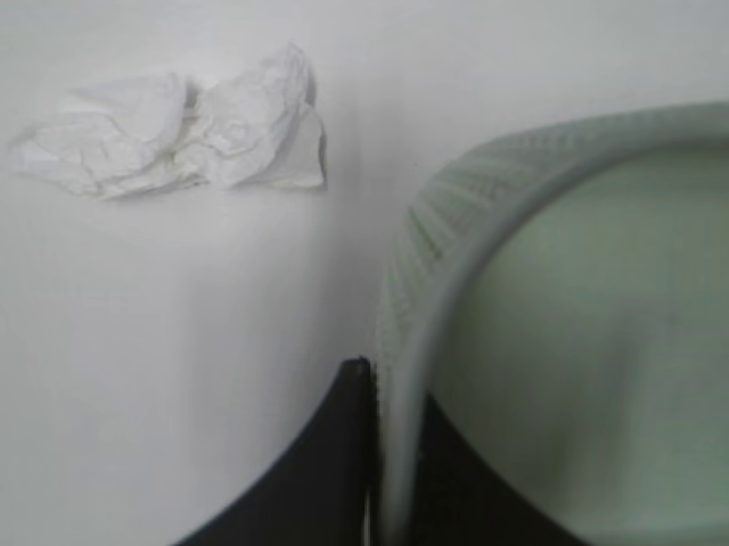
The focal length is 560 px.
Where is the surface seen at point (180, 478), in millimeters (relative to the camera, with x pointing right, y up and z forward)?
(-76, -90, 228)

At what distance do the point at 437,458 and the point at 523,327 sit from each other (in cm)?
9.2

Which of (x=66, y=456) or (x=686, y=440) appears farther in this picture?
(x=66, y=456)

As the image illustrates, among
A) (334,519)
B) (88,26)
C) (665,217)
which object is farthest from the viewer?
(88,26)

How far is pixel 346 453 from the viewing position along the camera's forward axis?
3.24 inches

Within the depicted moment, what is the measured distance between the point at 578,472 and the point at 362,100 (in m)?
0.145

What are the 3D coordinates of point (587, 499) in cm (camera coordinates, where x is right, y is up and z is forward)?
(6.7, -7.5, 17.2)

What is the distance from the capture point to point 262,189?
0.689 ft

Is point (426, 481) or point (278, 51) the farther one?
point (278, 51)

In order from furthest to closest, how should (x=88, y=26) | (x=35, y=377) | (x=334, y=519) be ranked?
(x=35, y=377) > (x=88, y=26) > (x=334, y=519)

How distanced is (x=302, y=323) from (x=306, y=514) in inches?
6.15

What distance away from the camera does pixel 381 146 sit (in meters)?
0.212

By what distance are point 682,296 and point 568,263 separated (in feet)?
0.122

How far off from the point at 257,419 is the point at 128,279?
0.075m

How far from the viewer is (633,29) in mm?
213

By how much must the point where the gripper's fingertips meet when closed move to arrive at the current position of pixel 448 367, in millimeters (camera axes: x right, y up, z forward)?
(21, 0, 39)

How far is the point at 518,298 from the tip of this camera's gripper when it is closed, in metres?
0.063

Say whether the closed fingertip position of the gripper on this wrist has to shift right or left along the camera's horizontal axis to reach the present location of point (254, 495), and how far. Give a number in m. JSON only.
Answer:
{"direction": "left", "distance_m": 0.017}

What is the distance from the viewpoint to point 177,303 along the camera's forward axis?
215mm

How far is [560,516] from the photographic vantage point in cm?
17.1

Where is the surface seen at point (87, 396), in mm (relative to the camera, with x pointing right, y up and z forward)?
(-108, -54, 217)

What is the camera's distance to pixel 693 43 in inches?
8.50

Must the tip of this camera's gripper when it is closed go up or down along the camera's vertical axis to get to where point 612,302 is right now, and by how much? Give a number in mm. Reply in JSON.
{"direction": "up", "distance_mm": 19}

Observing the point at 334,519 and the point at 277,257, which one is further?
the point at 277,257

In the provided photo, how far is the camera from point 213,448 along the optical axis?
0.745ft

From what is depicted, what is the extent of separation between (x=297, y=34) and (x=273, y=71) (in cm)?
2.9

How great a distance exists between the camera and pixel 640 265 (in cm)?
16.6
